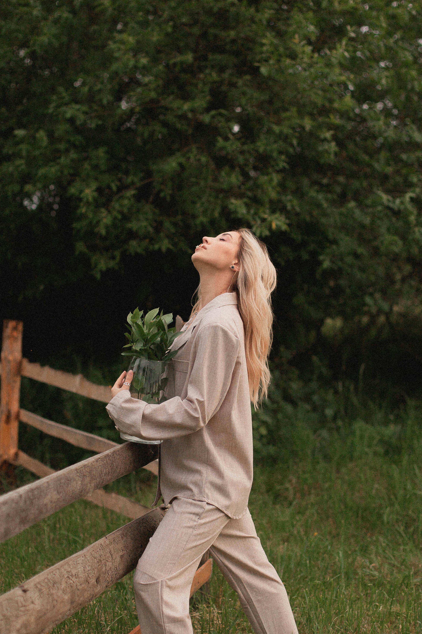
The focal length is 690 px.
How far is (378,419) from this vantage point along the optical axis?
697 centimetres

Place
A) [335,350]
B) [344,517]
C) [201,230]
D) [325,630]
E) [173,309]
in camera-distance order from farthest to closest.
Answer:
[335,350] → [173,309] → [201,230] → [344,517] → [325,630]

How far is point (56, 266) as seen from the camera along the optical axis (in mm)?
7036

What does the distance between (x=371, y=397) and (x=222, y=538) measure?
5.78 m

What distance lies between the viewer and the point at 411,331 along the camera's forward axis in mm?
9618

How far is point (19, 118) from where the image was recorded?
598 centimetres

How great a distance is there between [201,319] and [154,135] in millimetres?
3148

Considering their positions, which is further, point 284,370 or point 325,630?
point 284,370

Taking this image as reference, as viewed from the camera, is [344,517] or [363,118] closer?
[344,517]

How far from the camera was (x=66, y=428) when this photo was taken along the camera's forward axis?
4364 mm

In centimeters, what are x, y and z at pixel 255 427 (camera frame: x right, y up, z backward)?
(39, -98, -613)

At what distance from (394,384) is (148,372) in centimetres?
677

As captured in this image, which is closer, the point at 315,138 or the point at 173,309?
the point at 315,138

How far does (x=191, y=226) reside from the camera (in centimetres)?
584

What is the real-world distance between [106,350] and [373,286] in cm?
321

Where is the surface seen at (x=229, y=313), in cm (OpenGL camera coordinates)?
(7, 1, -257)

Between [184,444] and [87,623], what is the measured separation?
45.8 inches

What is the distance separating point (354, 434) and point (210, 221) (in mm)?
2428

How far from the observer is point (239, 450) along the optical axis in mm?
2589

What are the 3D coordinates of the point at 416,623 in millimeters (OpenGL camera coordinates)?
(992, -1473, -3344)

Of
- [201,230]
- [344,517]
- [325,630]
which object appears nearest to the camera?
[325,630]

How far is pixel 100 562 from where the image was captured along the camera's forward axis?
2.42 meters

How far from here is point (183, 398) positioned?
8.41ft
